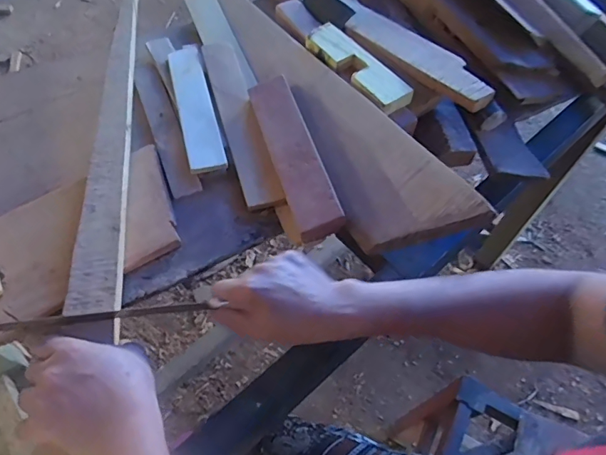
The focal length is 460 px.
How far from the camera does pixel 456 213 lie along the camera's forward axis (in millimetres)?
445

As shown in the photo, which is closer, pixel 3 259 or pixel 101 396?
pixel 101 396

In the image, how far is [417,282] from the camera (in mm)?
419

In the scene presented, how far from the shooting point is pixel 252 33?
25.28 inches

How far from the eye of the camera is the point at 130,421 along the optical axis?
345 mm

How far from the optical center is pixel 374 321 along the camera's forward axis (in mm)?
405

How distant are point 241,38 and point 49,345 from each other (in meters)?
0.475

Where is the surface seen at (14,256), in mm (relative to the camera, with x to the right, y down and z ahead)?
(-301, 29, 462)

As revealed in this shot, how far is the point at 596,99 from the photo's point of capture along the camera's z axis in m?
0.642

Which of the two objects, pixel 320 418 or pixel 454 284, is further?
pixel 320 418

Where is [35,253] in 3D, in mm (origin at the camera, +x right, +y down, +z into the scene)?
(-281, 26, 466)

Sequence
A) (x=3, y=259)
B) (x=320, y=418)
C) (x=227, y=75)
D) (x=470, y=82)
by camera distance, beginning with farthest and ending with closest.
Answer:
(x=320, y=418) > (x=227, y=75) > (x=470, y=82) > (x=3, y=259)

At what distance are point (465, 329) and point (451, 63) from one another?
1.035 ft

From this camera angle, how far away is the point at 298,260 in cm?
43.6

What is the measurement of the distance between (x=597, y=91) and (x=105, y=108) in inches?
24.95

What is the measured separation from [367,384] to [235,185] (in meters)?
0.735

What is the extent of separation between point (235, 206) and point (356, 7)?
34.6cm

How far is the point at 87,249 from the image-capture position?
0.445 m

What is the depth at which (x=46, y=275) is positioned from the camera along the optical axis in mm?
456

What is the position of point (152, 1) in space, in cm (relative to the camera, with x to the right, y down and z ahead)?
(-67.4, -101.2, 192.3)

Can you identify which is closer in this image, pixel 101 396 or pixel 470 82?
pixel 101 396

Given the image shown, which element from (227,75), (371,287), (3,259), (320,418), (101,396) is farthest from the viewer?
(320,418)

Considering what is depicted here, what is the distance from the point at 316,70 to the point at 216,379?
2.537 feet
